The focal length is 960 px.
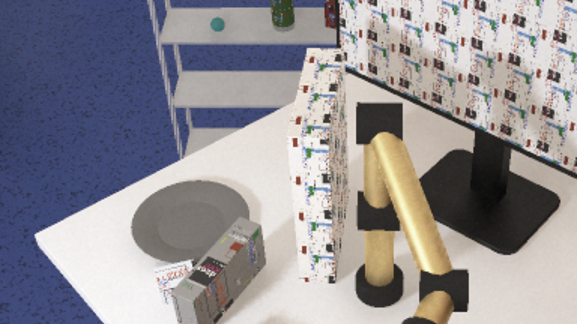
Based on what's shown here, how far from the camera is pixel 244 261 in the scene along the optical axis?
1.436 m

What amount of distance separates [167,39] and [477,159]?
4.615 feet

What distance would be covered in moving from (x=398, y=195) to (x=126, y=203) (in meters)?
0.581

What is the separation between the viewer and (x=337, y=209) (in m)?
1.437

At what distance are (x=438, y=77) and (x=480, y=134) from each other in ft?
0.371

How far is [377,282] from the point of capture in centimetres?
140.2

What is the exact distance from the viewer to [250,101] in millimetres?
2881

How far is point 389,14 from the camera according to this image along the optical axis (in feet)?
4.875

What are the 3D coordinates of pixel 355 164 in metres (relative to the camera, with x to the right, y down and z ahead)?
(0.116, 0.004, 1.667)

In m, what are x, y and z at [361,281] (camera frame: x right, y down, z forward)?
(0.108, 0.177, 1.417)

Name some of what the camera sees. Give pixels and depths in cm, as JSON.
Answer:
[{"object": "box", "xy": [319, 164], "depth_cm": 130.4}, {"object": "monitor", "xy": [522, 47], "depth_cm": 133.8}]

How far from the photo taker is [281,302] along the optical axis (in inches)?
56.79

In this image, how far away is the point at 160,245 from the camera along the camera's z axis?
1.539 meters

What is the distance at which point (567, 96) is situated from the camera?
1328mm
